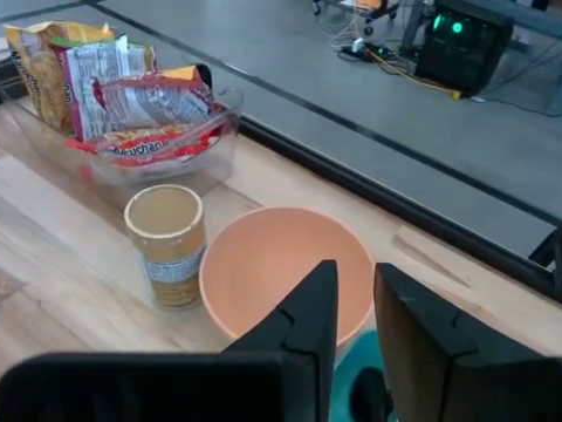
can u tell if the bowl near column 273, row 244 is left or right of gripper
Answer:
left
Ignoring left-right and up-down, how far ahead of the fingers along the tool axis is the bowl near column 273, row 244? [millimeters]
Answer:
253
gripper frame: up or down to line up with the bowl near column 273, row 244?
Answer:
down
